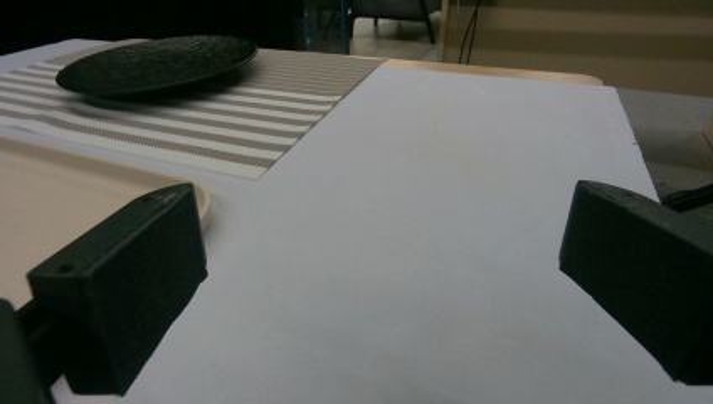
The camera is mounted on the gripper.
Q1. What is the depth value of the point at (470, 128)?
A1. 29.6 cm

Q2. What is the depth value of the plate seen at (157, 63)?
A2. 44.3 cm

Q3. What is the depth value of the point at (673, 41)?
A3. 119.9 cm

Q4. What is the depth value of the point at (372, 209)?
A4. 22.0 cm

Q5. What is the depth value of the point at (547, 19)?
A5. 128.7 cm

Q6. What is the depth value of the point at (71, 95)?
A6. 39.4 cm

